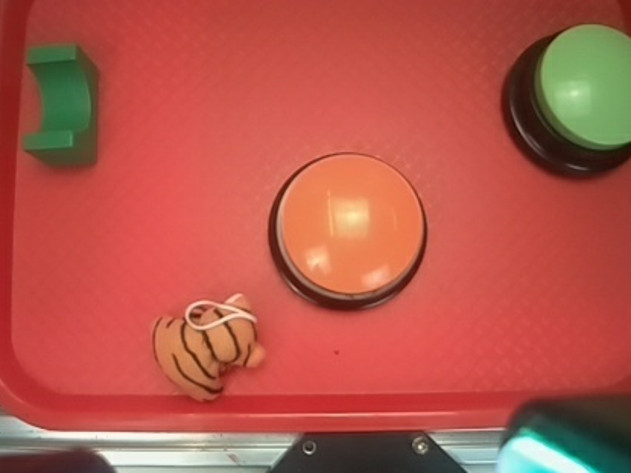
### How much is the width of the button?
80 mm

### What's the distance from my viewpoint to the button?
258 mm

